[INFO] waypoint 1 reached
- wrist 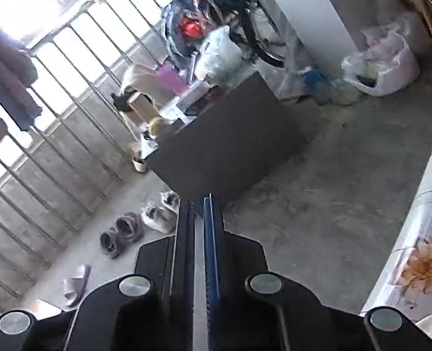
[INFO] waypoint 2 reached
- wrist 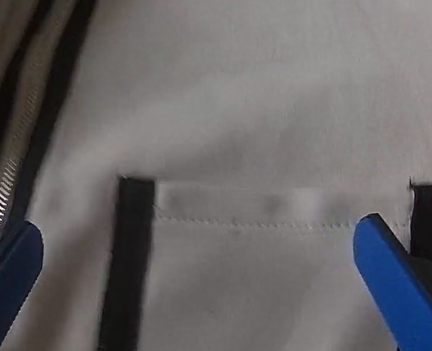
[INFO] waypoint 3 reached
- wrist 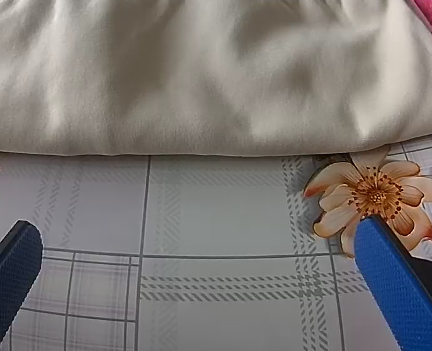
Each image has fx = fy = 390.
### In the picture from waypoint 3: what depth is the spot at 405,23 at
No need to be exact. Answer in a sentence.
The spot at 405,23 appears at a camera distance of 1 ft.

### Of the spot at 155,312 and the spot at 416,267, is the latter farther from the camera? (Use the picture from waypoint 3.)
no

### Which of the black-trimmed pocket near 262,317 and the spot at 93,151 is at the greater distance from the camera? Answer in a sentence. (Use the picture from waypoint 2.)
Of the black-trimmed pocket near 262,317 and the spot at 93,151, the more distant from the viewpoint is the spot at 93,151.

